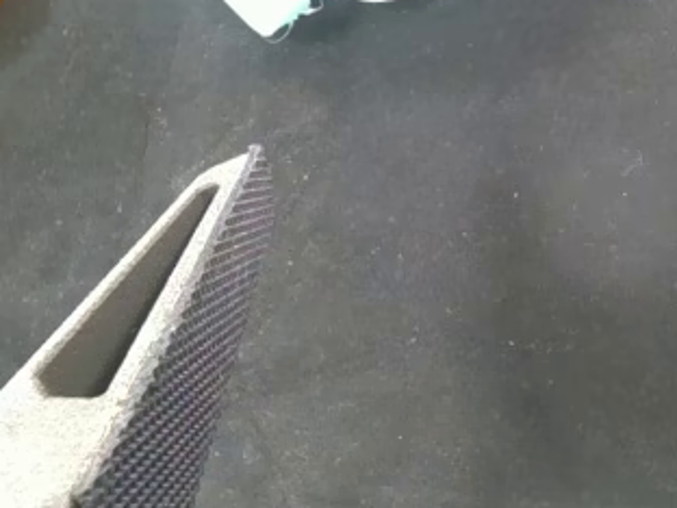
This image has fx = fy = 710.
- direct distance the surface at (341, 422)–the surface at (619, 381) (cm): 8
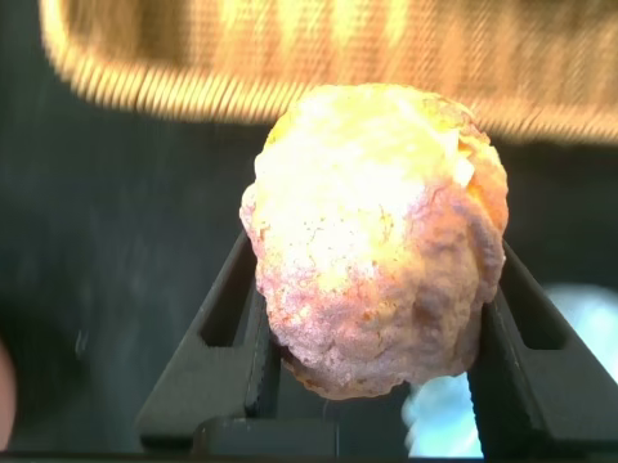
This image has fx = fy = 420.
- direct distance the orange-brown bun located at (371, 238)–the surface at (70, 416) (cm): 28
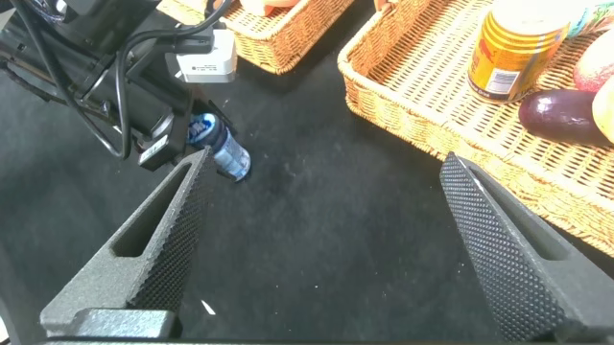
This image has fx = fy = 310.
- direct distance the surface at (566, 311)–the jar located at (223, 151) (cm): 30
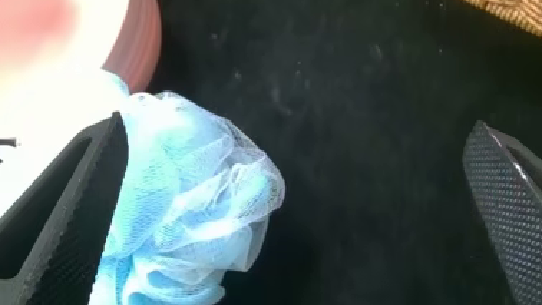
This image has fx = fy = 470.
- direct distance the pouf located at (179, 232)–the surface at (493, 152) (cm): 13
